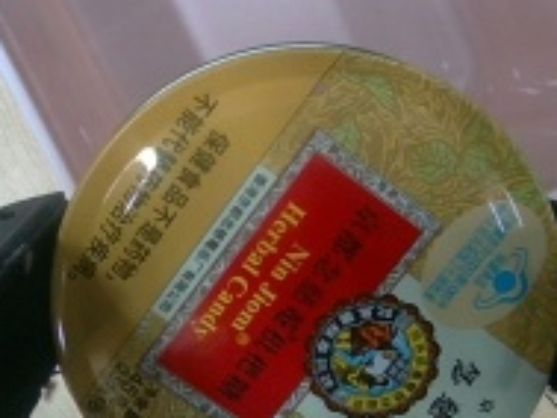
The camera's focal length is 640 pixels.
### Which has the lower depth value, point column 467, row 7 or point column 195, row 245?
point column 195, row 245

### Which has the lower depth value, point column 546, row 45 or point column 417, row 16?
point column 546, row 45

### Tell me how far into the scene point column 169, row 125 sits, measured from the camera. Use centimetres.
roughly 7.8cm

